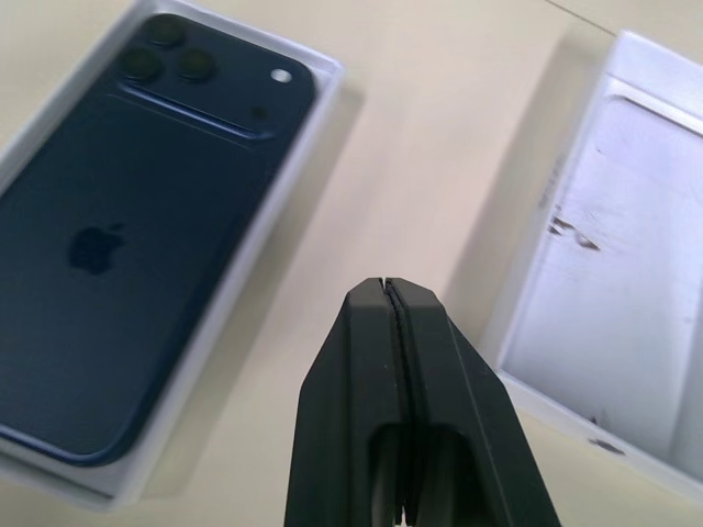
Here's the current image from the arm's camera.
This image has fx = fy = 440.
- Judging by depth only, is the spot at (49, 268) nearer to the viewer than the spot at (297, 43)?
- yes
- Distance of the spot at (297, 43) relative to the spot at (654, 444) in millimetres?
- approx. 217 mm
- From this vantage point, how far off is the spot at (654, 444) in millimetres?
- approx. 156 mm
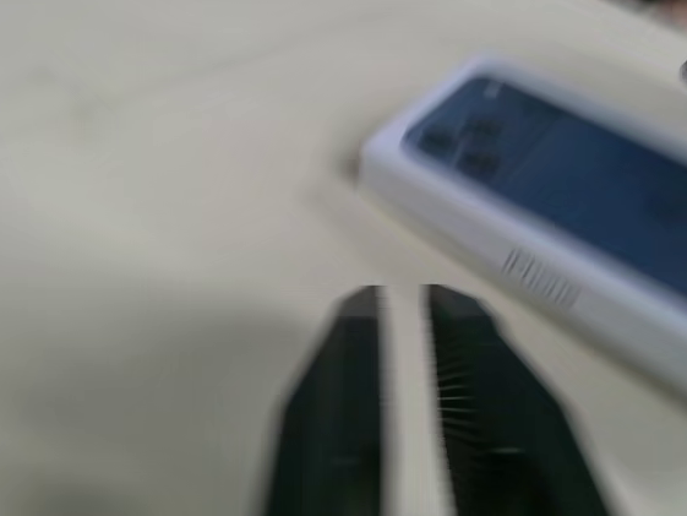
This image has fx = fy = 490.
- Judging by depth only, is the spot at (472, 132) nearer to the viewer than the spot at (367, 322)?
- no
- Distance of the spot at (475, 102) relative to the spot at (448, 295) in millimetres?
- approx. 147 mm
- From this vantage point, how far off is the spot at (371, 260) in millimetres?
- approx. 176 mm
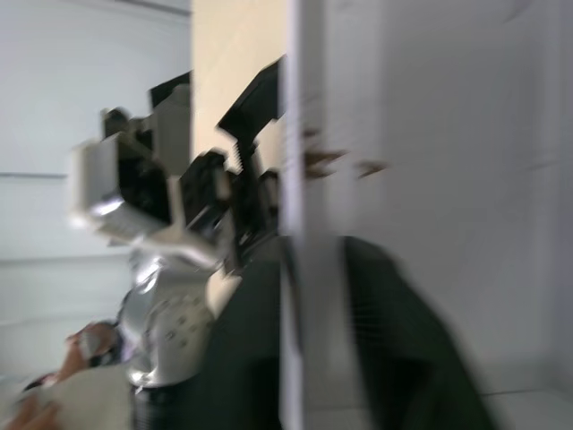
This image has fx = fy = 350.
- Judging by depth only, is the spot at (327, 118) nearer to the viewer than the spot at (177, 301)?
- yes
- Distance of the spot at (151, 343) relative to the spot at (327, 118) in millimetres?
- approx. 210 mm
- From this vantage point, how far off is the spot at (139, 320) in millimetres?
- approx. 253 mm
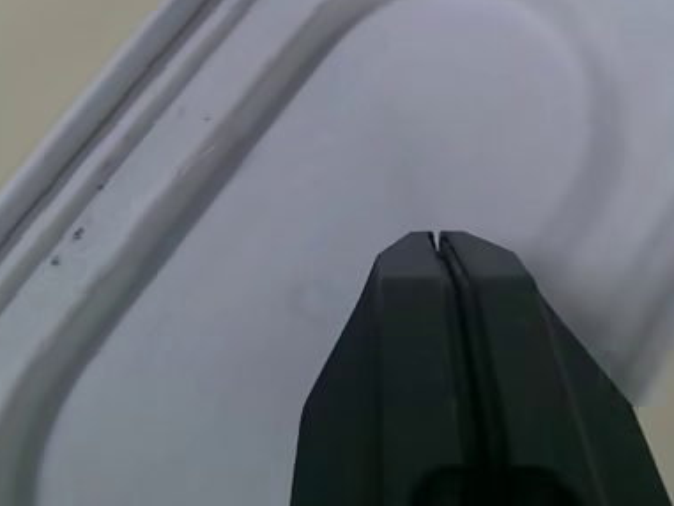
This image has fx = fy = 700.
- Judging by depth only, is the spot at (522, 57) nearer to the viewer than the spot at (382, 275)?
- no
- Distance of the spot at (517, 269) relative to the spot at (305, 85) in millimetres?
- approx. 55 mm
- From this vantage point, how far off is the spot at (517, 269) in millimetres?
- approx. 78 mm
